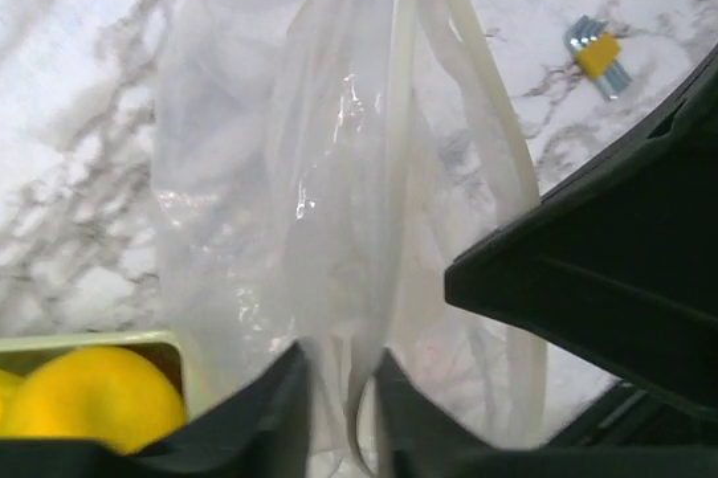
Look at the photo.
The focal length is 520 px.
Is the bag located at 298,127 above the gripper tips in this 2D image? yes
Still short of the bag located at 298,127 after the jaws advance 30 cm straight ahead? no
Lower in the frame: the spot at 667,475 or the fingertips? the spot at 667,475
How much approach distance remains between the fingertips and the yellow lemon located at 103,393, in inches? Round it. 1 in
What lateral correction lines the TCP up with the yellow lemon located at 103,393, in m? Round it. 0.10 m left
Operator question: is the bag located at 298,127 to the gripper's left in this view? yes
